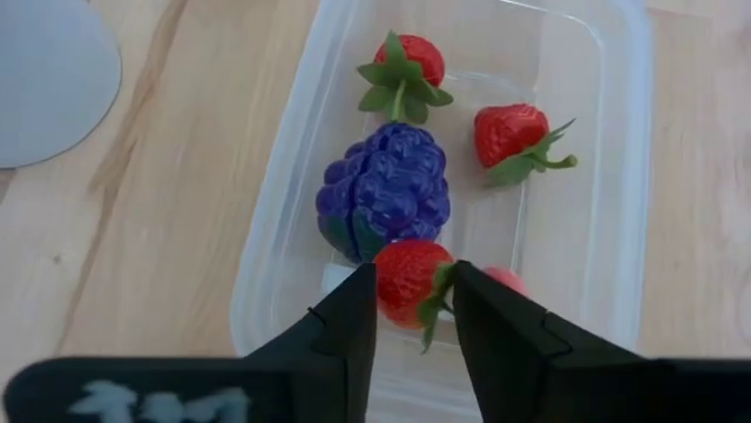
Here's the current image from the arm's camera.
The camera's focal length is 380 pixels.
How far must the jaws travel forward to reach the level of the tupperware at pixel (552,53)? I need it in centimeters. 12.2 cm
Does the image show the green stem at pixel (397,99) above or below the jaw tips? above
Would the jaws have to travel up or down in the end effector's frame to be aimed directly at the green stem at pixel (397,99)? up
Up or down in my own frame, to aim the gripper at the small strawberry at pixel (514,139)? up
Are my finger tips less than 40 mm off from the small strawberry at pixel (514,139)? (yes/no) no
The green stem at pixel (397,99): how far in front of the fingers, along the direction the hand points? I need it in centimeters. 7.1 cm
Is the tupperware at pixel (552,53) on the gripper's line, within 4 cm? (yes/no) no
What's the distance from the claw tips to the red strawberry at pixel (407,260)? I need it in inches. 0.3 in
